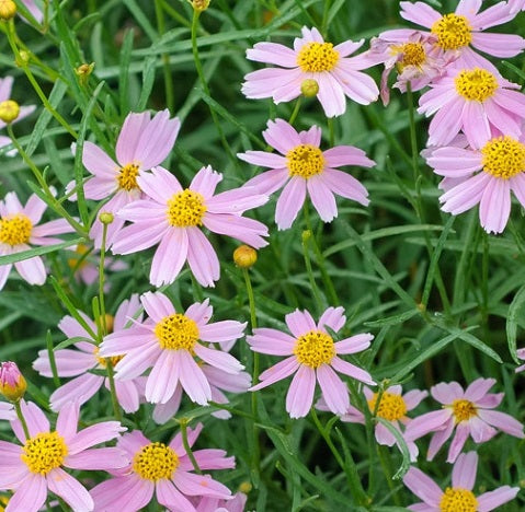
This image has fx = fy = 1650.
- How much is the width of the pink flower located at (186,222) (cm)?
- 2.6 centimeters
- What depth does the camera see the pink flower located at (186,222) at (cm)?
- 28.2 centimeters
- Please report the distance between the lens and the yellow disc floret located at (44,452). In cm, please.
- 27.5 centimeters
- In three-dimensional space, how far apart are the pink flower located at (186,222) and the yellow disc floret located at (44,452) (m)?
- 0.046 meters
